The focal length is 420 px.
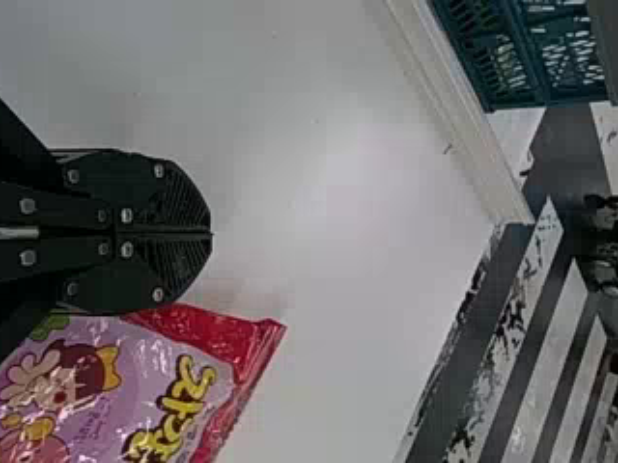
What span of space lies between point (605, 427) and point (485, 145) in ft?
16.902

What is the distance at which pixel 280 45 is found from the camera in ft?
0.901

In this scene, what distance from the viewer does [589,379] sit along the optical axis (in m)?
3.483

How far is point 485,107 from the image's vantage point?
42.2cm

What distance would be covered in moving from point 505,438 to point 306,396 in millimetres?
2661

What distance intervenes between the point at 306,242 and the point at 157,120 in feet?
0.422

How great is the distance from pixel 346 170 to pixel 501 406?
2.528 meters

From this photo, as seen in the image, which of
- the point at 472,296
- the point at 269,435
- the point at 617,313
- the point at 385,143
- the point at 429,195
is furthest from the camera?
the point at 617,313

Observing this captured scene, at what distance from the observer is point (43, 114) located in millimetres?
201

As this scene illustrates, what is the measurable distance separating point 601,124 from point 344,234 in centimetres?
340.2

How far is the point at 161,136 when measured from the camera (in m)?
0.235

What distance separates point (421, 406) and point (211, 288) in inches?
70.36

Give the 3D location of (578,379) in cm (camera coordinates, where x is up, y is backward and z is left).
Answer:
(-121.3, -325.7, -220.3)

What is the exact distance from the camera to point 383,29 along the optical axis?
1.079 feet

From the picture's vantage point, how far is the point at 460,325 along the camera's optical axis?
192.9 centimetres

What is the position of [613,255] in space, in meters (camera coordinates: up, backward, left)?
(-0.177, -2.881, -2.217)

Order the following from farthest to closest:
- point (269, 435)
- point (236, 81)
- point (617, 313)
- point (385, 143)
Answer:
point (617, 313) > point (385, 143) > point (269, 435) > point (236, 81)

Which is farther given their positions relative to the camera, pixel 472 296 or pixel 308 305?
pixel 472 296

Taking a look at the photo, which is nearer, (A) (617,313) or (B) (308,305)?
(B) (308,305)

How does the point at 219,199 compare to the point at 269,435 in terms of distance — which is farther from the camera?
the point at 269,435

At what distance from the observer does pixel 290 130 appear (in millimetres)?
288

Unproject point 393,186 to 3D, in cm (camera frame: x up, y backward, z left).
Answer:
(3.9, -36.1, -7.3)

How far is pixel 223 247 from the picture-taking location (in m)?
0.266
